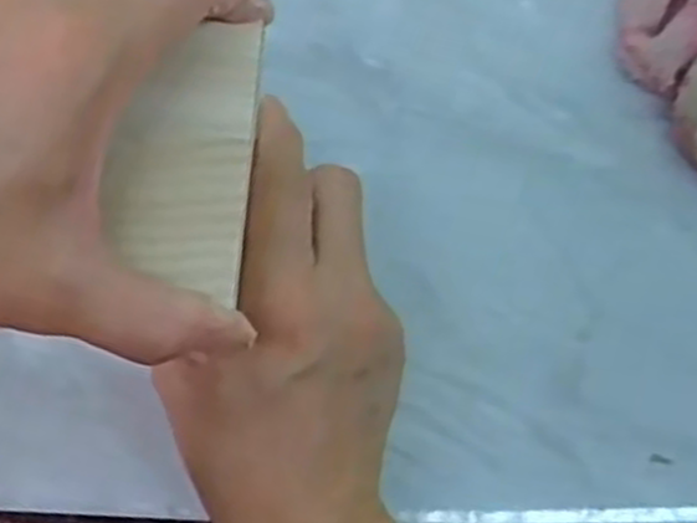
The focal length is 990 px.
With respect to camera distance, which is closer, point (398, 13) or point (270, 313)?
point (270, 313)

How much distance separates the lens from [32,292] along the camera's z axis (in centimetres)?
23.7

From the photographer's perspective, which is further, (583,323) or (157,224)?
(583,323)

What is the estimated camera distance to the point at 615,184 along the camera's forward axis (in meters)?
0.411

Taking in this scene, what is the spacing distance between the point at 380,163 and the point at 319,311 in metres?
0.119

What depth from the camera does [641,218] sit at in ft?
1.339

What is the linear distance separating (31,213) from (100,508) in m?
0.181

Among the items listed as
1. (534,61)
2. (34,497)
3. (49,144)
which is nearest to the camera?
(49,144)

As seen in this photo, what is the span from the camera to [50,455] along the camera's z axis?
0.379 meters

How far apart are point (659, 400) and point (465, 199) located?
0.110m

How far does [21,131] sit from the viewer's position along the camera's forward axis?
0.225 metres

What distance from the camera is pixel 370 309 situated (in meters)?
0.322

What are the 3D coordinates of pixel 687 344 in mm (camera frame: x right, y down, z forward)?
(134, 33, 406)

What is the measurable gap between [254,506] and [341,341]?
58mm

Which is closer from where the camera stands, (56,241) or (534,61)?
(56,241)

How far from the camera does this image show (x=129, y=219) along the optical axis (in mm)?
276

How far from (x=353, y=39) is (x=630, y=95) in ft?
0.384

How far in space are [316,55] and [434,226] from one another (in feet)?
0.289

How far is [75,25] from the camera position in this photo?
232 mm

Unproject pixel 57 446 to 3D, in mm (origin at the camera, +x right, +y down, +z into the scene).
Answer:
(-114, 72, 380)

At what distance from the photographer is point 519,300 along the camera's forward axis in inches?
15.77

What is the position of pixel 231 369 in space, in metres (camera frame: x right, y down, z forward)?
(-0.037, 0.034, 0.307)

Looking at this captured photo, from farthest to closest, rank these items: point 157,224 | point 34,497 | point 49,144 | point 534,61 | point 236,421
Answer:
point 534,61, point 34,497, point 236,421, point 157,224, point 49,144
